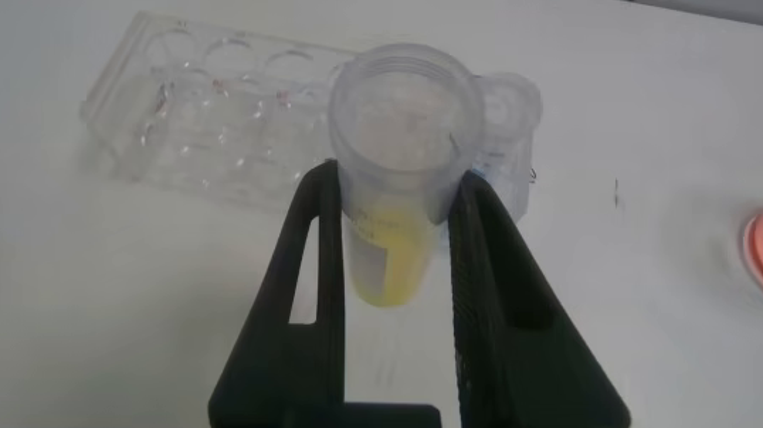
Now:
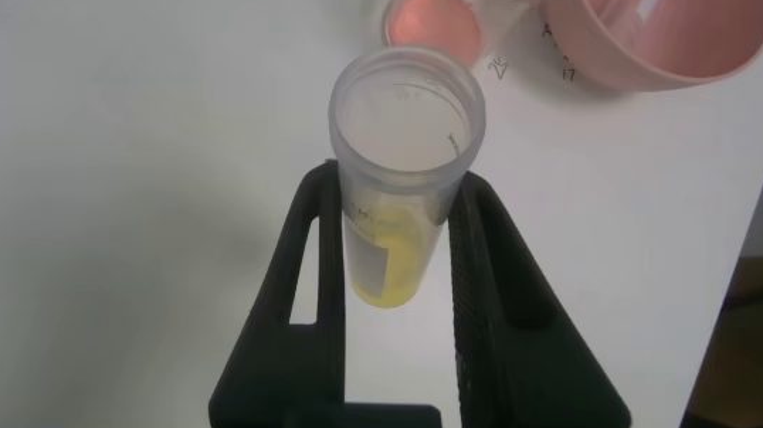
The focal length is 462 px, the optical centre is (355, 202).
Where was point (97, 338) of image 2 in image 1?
out of view
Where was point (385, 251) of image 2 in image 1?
moved
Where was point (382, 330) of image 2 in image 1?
out of view
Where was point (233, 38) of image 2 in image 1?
[620, 352]
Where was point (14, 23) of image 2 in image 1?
hidden
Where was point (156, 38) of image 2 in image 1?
hidden
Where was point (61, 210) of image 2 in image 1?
out of view
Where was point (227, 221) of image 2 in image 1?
out of view
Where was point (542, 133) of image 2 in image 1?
out of view
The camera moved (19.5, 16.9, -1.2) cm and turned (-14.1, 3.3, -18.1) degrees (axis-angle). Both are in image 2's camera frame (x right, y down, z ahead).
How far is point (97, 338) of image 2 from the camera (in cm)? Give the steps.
Same point in image 1: out of view, so can't triangulate
Depth by eye ≈ 26.4 cm
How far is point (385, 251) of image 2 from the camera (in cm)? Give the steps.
Same point in image 1: it moved, so can't triangulate
Depth by eye ≈ 13.2 cm
